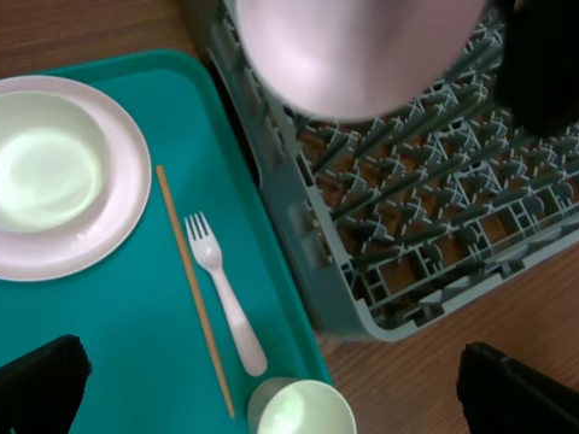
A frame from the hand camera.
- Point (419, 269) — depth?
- 42.5 cm.
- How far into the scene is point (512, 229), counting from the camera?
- 47.3 cm.
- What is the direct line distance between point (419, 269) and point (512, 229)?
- 14.0 cm.
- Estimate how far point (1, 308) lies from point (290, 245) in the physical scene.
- 25.2 cm.
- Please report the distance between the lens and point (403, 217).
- 43.1 cm.
